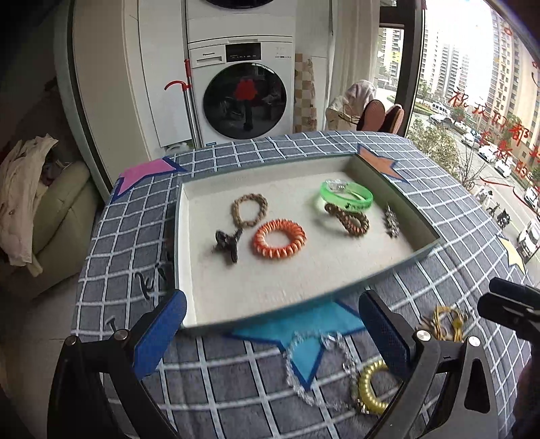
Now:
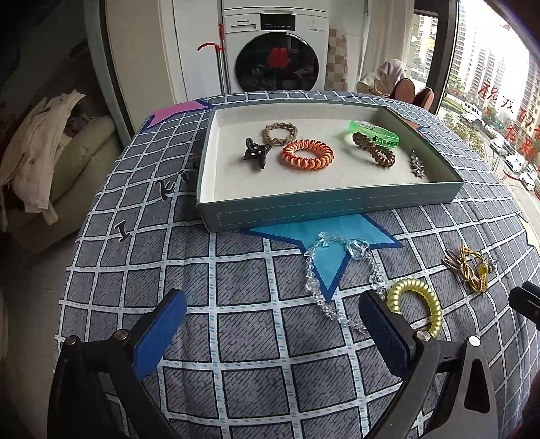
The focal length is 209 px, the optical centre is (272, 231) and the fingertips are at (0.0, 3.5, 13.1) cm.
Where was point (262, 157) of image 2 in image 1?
[233, 249]
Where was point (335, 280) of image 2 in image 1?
[312, 372]
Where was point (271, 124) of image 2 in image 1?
[240, 197]
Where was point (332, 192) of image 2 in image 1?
[304, 301]
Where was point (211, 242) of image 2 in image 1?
[199, 347]
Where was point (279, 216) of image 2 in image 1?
[258, 320]
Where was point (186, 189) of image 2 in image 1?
[166, 288]
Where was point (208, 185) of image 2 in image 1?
[185, 286]
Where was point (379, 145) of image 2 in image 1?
[352, 212]
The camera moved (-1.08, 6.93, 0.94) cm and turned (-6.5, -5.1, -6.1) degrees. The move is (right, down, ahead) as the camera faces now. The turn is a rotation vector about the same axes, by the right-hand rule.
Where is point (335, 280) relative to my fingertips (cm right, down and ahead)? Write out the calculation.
In image 1: (312, 372)
Lens distortion: too large to triangulate
Depth: about 14.3 cm
Right of the camera: about 4.6 cm
Down from the camera: about 3.6 cm
Offset = (right, down, depth) - fingertips = (4.6, 3.6, 14.3) - (0.0, 3.5, 13.1) = (4.6, 0.1, 1.2) cm
Would closing now pinch that exact spot? maybe
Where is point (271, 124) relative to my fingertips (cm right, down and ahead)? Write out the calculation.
In image 1: (240, 197)
Lens distortion: too large to triangulate
Depth: about 26.6 cm
Right of the camera: about -0.2 cm
Down from the camera: about -14.9 cm
Offset = (right, down, depth) - fingertips = (-0.2, -14.9, 26.6) - (0.0, 3.5, 13.1) = (-0.2, -18.4, 13.5) cm
Would closing now pinch that exact spot? no
